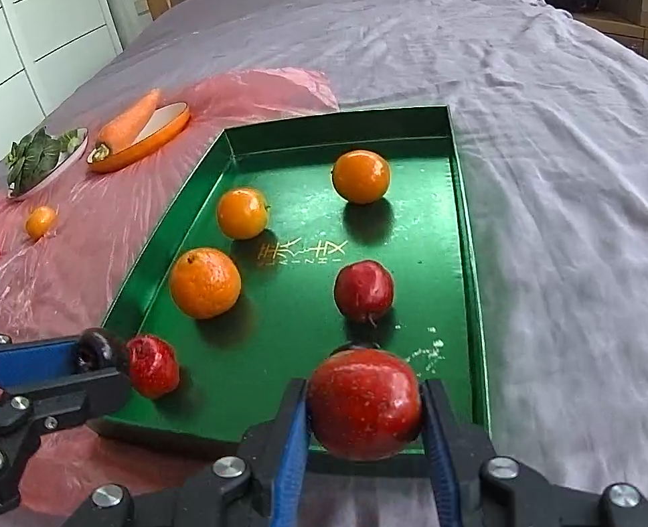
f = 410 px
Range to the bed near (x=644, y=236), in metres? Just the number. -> 0.205
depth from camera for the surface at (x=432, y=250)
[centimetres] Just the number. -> 25.6
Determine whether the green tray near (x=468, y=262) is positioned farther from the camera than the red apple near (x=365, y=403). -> Yes
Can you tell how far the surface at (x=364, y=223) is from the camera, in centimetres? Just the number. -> 29.0
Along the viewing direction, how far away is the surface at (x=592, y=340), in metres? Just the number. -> 0.175
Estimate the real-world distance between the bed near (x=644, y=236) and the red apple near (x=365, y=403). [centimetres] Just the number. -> 22.6
